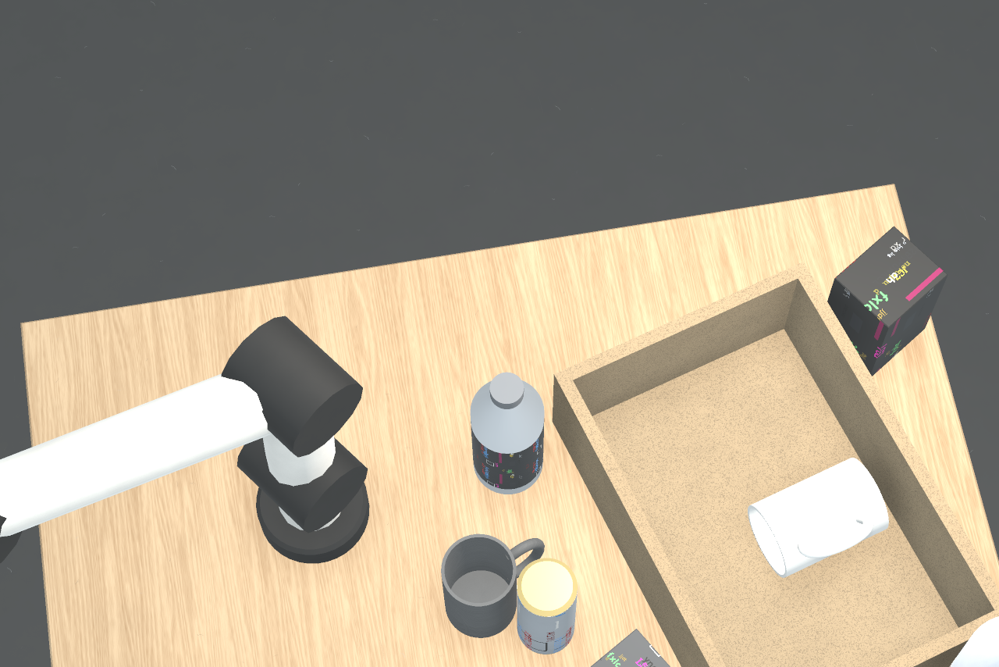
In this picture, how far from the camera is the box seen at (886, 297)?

2.0 m.

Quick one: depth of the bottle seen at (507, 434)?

1.9 m.

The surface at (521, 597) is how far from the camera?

1.9 m.

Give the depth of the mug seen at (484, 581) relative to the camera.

2.0 m.

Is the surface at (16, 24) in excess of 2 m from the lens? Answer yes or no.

Yes.

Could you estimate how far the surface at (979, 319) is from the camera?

2.8 m.

